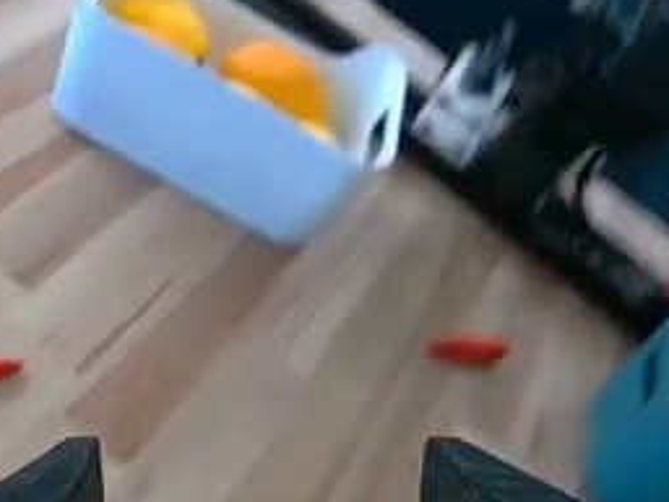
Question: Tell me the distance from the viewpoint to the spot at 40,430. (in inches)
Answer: 13.7 in

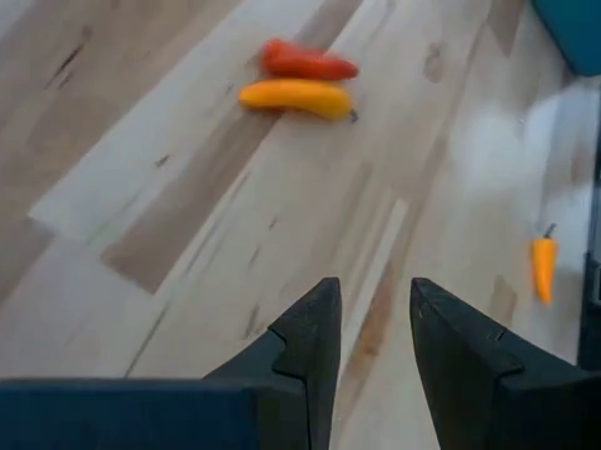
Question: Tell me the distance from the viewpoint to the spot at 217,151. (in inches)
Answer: 6.5 in

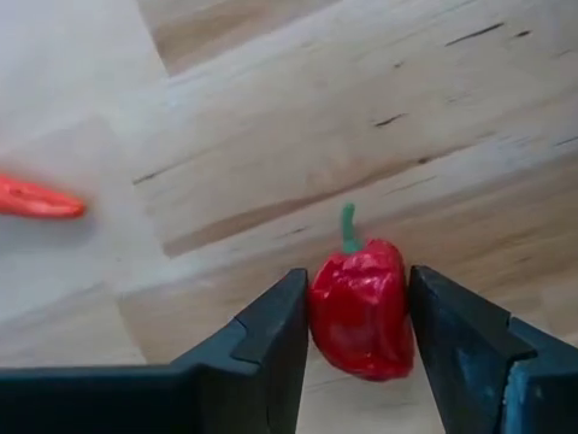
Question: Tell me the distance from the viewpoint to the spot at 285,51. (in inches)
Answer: 3.9 in

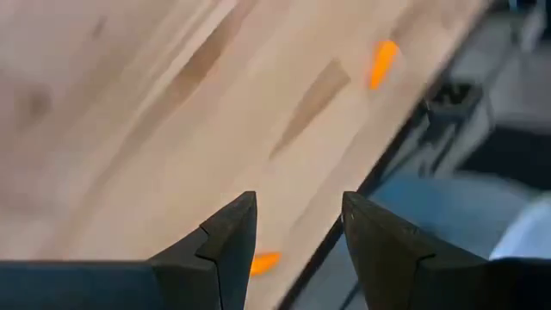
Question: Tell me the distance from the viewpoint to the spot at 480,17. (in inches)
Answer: 14.8 in

